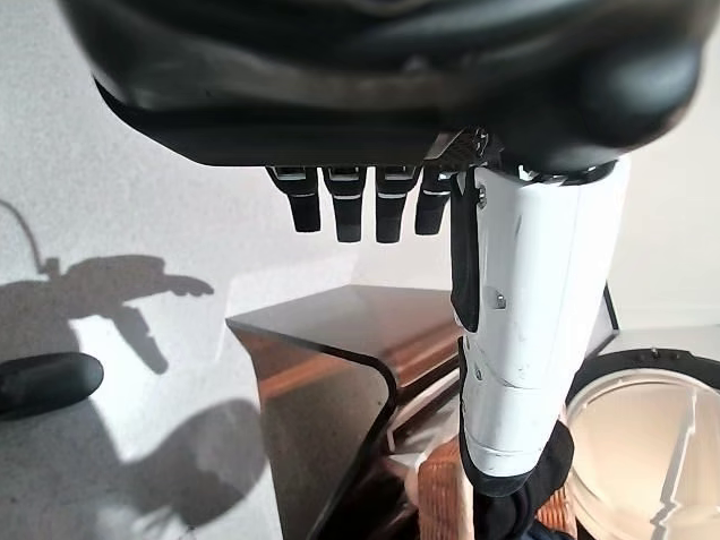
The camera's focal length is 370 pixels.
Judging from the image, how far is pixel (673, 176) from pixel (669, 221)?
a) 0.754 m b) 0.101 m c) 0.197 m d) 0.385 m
c
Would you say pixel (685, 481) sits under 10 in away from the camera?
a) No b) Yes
a
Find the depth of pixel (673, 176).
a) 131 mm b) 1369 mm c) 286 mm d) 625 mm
b
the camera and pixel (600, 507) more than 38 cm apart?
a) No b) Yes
b
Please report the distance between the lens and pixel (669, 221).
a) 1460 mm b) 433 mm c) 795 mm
a
